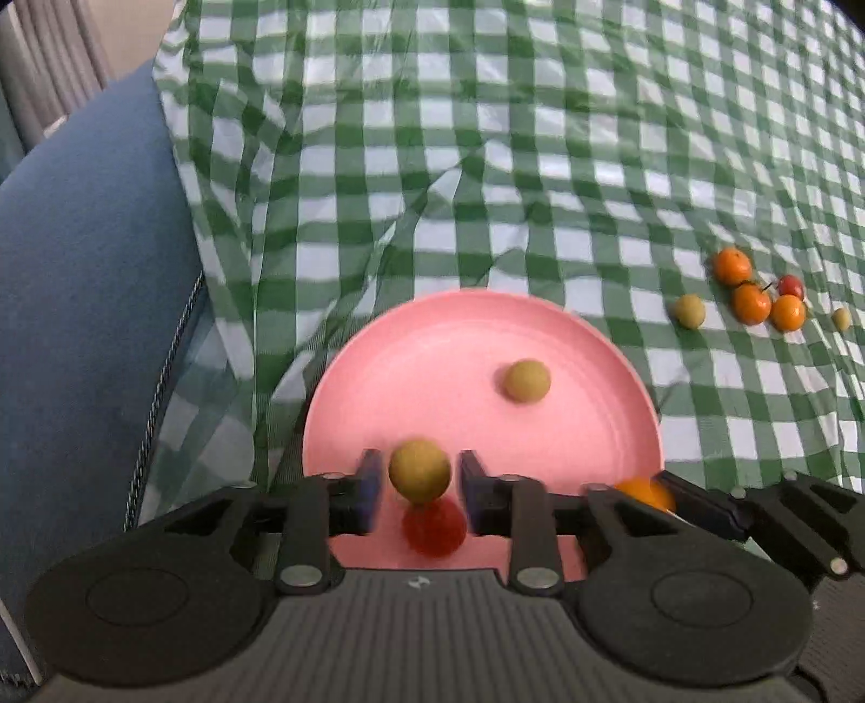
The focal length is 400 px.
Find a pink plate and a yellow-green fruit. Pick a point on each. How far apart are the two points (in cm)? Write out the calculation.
Pink plate: at (421, 372), depth: about 24.1 cm
Yellow-green fruit: at (527, 379), depth: about 22.5 cm
Gap across the image: about 6.1 cm
Depth gap = 24.1 - 22.5 = 1.6 cm
Total distance = sqrt(gap across the image^2 + depth gap^2) = sqrt(6.1^2 + 1.6^2) = 6.3 cm
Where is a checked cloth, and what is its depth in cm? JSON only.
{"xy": [371, 154], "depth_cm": 34.4}
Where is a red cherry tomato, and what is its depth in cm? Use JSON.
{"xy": [433, 528], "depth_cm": 17.7}
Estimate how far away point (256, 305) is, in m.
0.259
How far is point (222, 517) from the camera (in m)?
0.075
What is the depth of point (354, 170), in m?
0.338
